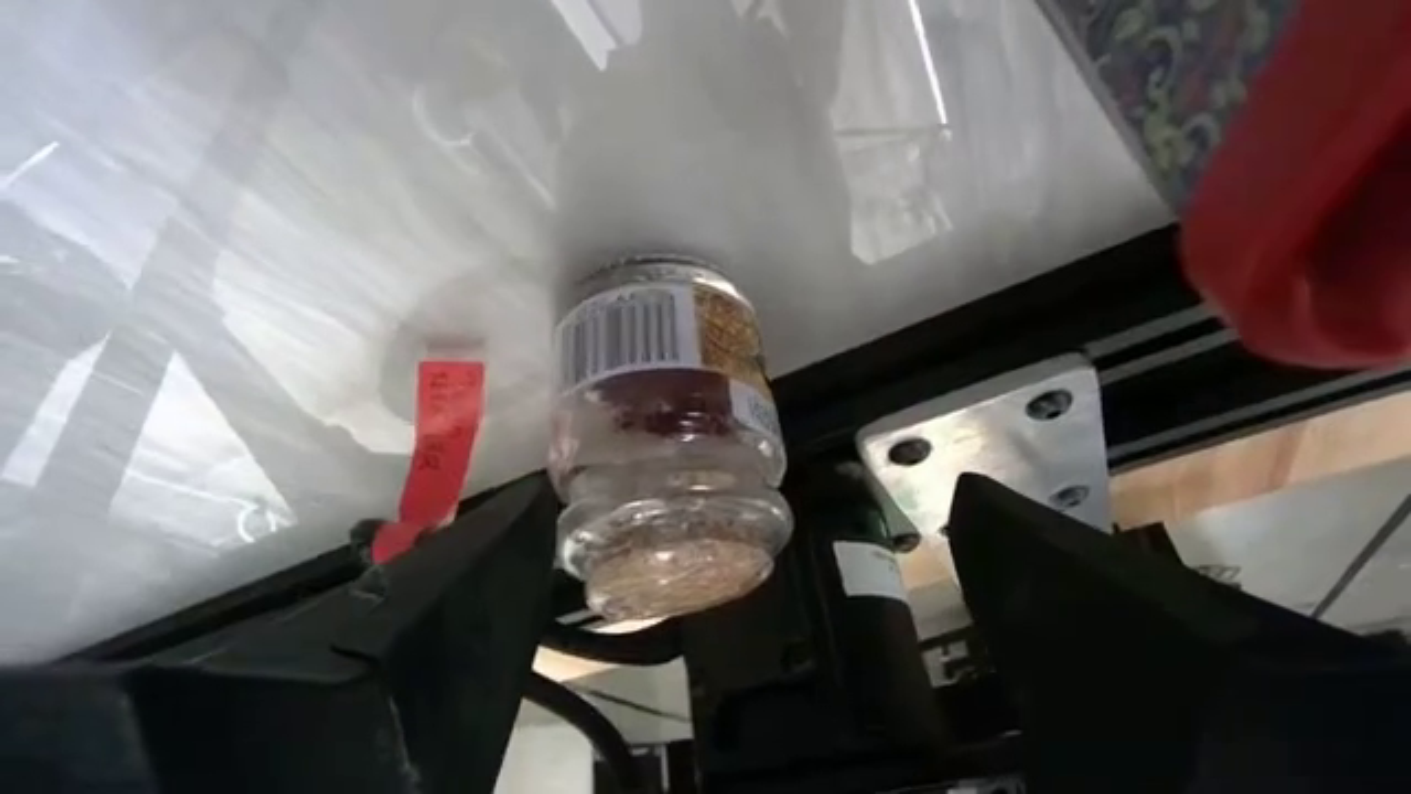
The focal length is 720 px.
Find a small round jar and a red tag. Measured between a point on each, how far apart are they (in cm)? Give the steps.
Small round jar: pixel (669, 431), depth: about 11.7 cm
Red tag: pixel (437, 442), depth: about 15.9 cm
Offset in the image plane: about 5.4 cm
Depth offset = 15.9 - 11.7 = 4.2 cm
Straight-line distance = sqrt(offset in the image plane^2 + depth offset^2) = sqrt(5.4^2 + 4.2^2) = 6.8 cm
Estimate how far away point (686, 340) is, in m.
0.124
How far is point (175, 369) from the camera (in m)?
0.145
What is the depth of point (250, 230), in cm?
11.9
